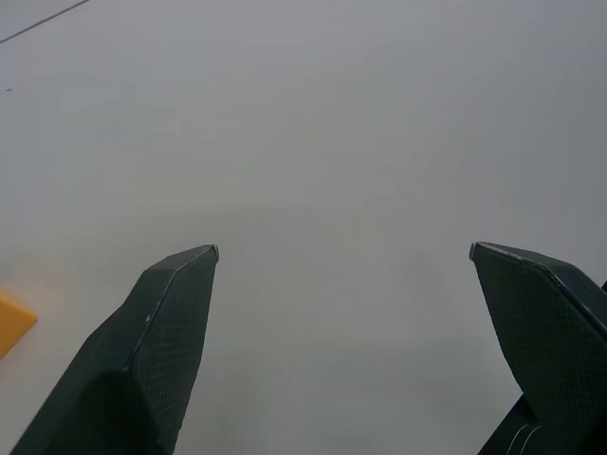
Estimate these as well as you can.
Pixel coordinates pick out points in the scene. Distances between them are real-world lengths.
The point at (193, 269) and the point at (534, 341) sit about 2.8 in from each other.
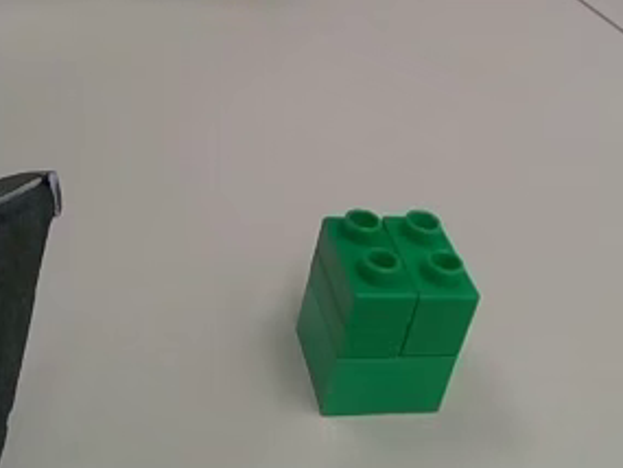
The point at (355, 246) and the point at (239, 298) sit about 1.9 in from each other.
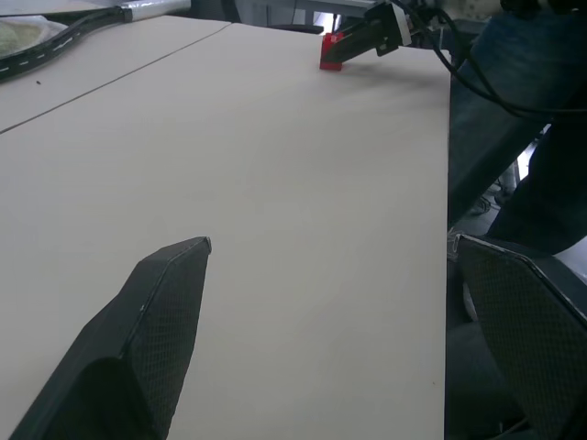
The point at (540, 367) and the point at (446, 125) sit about 13.1 in from each other.
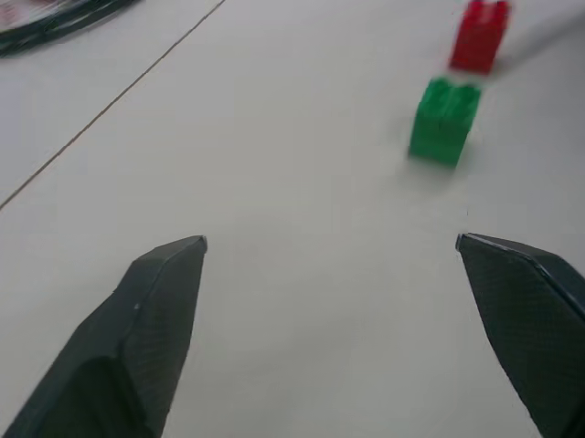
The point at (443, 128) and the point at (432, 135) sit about 0.3 in from each other.
